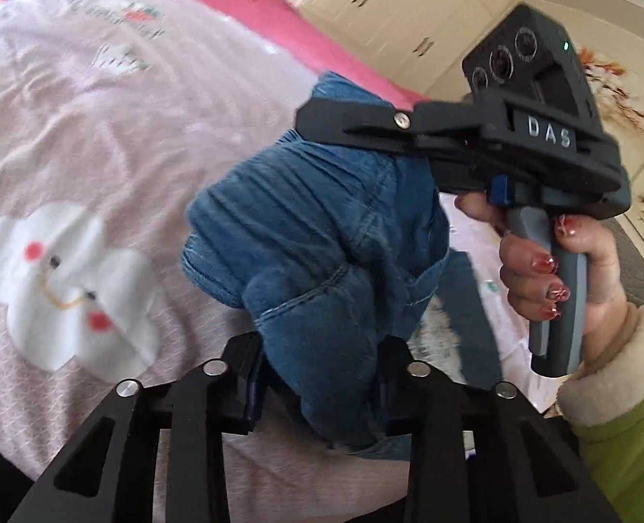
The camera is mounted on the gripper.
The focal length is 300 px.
Find the blue denim pants and give the pixel. Not visible? Then just say "skip".
=> (316, 234)
camera-to-spot at (468, 33) minus camera-to-spot at (220, 329)? No need to be exact.
=> Roughly 1926 millimeters.
Give the depth of the pink cover at (76, 129) relative to the camera. No need to be exact. Not visible? Then just say "skip".
=> It's about 122 millimeters away.
Given the spot at (108, 122) and the spot at (251, 63), return the one farther from the camera.
=> The spot at (251, 63), by depth.
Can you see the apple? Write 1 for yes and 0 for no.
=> 0
